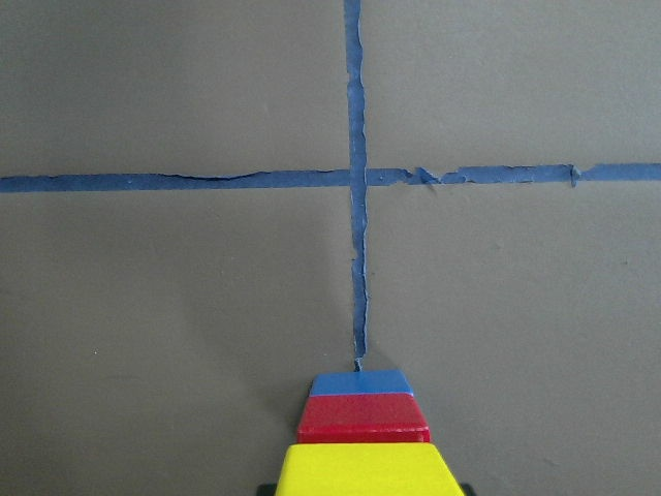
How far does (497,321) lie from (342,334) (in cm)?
9.0

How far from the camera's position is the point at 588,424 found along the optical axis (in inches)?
10.80

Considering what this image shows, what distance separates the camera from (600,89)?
0.280 metres

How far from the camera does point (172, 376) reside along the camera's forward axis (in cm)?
27.9

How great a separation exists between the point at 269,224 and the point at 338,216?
0.041 meters

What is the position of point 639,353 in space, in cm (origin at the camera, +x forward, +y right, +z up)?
(27.5, 17.8, -5.9)

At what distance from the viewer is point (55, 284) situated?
282 millimetres

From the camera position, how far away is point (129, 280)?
0.923 ft

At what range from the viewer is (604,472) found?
0.273 metres

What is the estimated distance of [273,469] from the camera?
0.277 m

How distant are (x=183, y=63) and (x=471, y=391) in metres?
0.255

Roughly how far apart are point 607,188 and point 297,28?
20.4cm

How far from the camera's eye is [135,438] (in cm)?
27.9

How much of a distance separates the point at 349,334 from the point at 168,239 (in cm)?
11.9

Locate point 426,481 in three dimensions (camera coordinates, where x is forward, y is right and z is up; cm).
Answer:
(14.0, 2.8, -6.7)

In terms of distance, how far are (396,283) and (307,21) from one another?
0.163 m

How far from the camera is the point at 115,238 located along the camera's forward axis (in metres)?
0.282

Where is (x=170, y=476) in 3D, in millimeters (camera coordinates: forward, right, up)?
(278, -93, -131)
